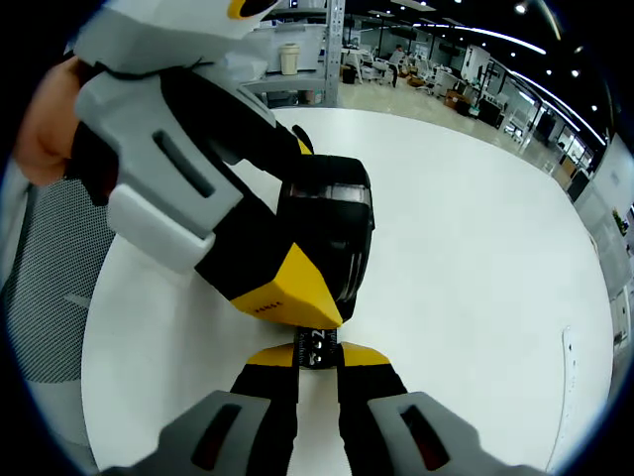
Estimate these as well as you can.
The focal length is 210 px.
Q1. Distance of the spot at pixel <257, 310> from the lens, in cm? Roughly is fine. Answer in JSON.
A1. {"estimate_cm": 7}

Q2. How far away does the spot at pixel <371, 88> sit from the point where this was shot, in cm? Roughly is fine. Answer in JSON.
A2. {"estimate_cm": 300}

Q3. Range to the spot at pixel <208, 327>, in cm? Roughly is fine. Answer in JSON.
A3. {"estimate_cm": 13}

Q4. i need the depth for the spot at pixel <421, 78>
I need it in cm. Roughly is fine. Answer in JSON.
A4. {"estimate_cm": 330}

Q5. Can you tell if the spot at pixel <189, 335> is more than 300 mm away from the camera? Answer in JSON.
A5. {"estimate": false}

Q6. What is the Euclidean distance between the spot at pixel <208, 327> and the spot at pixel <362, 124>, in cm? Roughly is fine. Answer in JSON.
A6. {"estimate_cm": 35}

